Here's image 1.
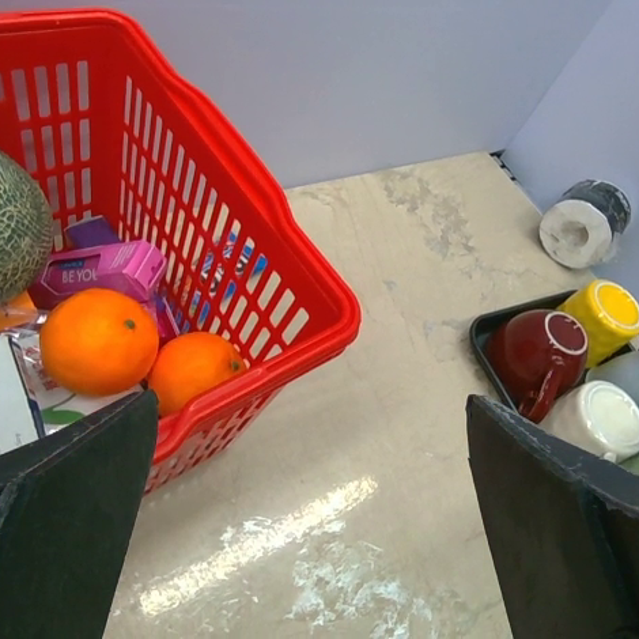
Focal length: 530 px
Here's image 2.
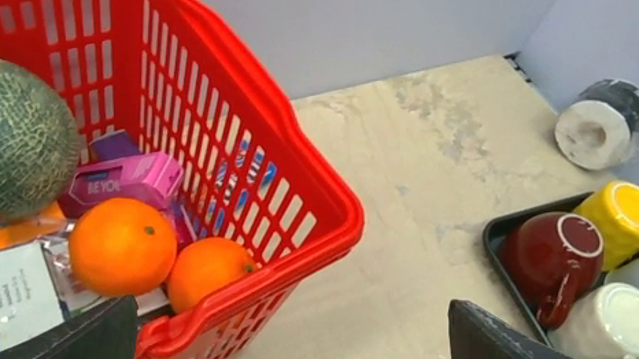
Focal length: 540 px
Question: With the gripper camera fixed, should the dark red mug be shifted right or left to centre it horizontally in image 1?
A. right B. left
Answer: B

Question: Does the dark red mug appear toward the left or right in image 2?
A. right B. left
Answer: A

